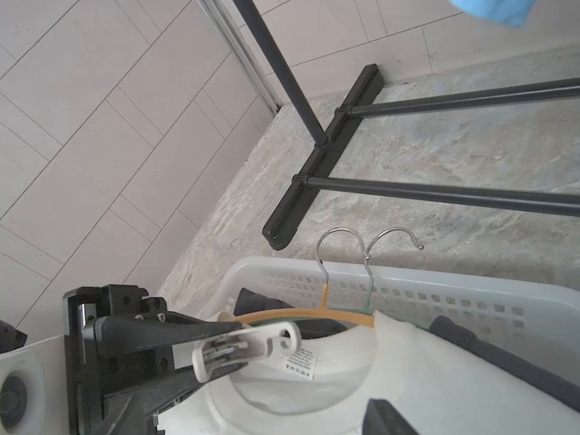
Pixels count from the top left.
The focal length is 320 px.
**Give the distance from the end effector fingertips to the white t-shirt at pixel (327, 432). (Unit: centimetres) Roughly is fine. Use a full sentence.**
The gap from the gripper tips to the white t-shirt at pixel (327, 432) is around 17cm.

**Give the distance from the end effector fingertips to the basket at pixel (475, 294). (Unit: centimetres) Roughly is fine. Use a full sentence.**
The gap from the gripper tips to the basket at pixel (475, 294) is around 22cm.

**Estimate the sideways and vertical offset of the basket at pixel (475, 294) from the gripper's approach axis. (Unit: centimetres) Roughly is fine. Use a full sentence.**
The sideways and vertical offset from the gripper's axis to the basket at pixel (475, 294) is 17cm to the right and 6cm down.

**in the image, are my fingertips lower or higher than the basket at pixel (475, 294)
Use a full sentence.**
The fingertips are lower in the image.

